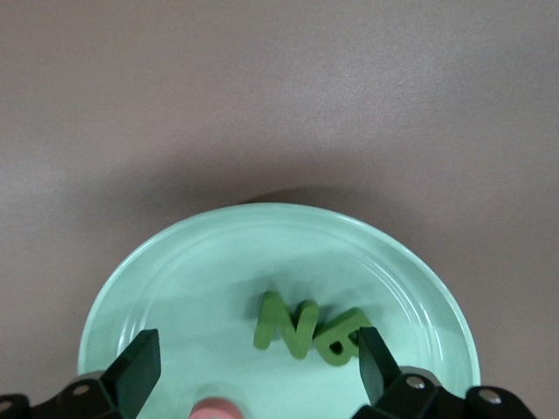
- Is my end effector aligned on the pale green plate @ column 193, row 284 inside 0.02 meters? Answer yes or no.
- no
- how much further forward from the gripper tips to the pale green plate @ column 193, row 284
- 0.02 meters
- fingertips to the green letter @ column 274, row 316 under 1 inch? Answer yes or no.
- yes
